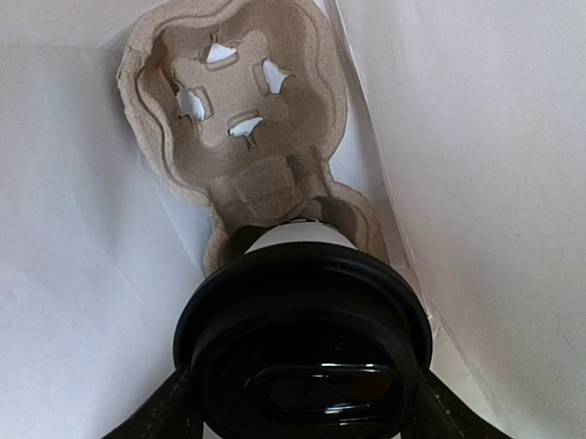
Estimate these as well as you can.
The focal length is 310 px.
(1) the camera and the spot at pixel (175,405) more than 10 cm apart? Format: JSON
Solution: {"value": false}
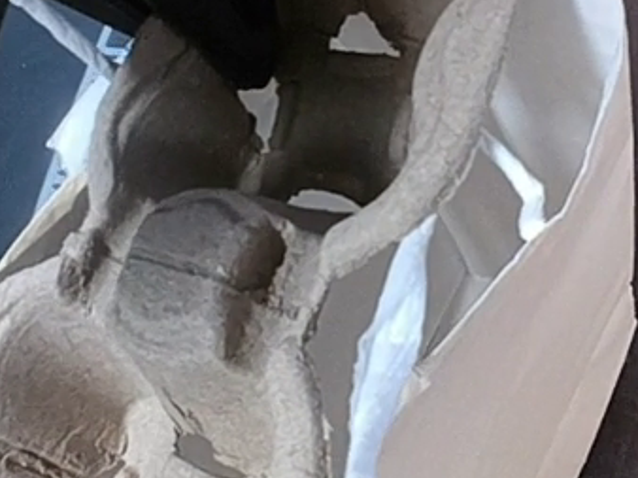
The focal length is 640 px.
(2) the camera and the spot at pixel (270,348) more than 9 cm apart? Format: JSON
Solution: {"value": true}
